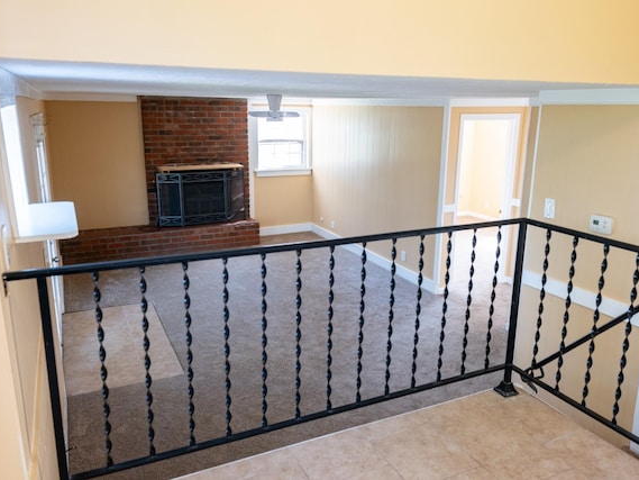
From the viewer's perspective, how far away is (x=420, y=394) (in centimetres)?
411

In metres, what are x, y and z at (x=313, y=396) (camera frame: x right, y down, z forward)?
(-0.04, 1.24, 4.00)

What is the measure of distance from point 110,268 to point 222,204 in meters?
6.34

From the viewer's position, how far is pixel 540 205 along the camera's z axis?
3.59 metres

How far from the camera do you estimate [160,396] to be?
13.0 feet

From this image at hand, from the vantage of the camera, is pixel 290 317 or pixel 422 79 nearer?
pixel 422 79

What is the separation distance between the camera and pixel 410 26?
5.69 ft

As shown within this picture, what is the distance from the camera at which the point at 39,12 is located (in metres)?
1.23

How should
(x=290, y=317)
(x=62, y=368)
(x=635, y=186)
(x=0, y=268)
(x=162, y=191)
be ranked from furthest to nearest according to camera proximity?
(x=162, y=191) → (x=290, y=317) → (x=62, y=368) → (x=635, y=186) → (x=0, y=268)

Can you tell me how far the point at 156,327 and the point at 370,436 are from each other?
3.50 meters

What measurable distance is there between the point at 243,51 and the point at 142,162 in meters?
6.63

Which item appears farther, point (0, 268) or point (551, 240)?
point (551, 240)

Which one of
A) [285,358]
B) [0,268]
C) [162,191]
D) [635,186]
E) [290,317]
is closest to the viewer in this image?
[0,268]

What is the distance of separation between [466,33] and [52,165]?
21.8ft

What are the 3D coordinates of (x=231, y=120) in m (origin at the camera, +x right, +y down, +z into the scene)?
(-1.39, -1.89, 8.02)

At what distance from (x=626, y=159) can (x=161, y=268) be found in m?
5.98

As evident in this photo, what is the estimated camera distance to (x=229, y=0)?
1.43m

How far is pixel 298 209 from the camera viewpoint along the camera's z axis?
363 inches

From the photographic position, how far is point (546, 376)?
12.1ft

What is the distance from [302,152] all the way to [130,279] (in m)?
3.85

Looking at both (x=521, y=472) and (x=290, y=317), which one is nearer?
(x=521, y=472)

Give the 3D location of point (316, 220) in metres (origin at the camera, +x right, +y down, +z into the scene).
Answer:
(-0.06, -0.35, 9.20)

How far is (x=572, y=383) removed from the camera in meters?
3.46
